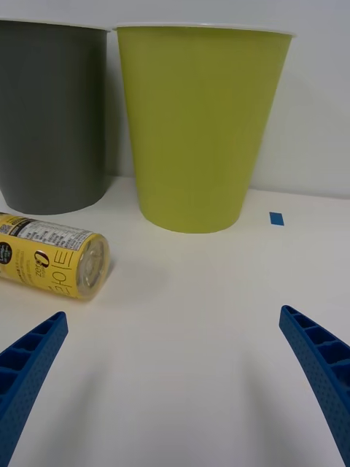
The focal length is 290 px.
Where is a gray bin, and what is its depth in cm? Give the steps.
Pixel: (52, 93)
Edge pixels: (50, 214), (53, 24)
Apparent size = √((53 - 50)² + (214 - 24)²) = 190 px
Physical size ≈ 23.1 cm
Depth = focal length × physical size / apparent size = 290 × 23.1 / 190 = 35.3 cm
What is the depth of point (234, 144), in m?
0.324
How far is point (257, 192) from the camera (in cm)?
51.5
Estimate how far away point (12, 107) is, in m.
0.323
